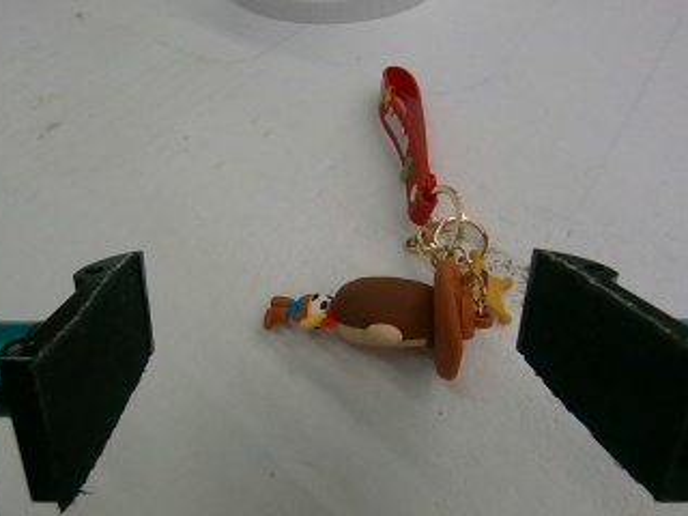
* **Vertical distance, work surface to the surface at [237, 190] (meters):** 0.000
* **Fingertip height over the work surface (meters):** 0.061
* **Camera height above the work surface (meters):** 0.155
